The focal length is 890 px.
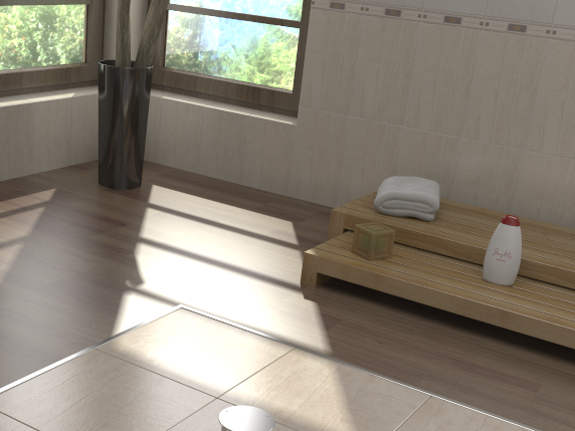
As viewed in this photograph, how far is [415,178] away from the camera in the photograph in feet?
14.2

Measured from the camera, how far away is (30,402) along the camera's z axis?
251cm

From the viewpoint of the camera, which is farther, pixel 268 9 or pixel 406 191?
pixel 268 9

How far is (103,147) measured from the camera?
15.5ft

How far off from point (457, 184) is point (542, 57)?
70 cm

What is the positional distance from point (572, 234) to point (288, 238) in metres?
1.26

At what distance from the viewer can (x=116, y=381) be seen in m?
2.70

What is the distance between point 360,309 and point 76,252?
123 cm

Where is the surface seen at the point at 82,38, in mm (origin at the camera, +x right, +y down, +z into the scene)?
(-1211, -1047, 5270)

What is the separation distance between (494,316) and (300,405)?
3.18 ft

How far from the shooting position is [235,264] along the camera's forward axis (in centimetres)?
384

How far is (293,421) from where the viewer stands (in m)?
2.60

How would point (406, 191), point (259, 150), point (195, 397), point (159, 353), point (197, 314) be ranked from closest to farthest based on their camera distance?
point (195, 397) → point (159, 353) → point (197, 314) → point (406, 191) → point (259, 150)

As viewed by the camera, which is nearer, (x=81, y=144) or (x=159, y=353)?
(x=159, y=353)

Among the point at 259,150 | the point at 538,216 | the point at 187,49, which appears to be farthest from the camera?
the point at 187,49

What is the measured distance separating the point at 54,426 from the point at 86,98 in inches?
120

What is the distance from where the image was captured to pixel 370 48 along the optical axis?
15.1 feet

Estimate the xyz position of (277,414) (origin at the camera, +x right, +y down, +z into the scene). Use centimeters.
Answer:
(-3, 59, 263)

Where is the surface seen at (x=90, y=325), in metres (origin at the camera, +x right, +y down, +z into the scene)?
(-0.69, 0.38, 3.07)

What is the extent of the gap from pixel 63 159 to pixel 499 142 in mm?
2387

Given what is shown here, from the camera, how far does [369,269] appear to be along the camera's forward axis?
11.7 feet

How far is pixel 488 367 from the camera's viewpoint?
124 inches
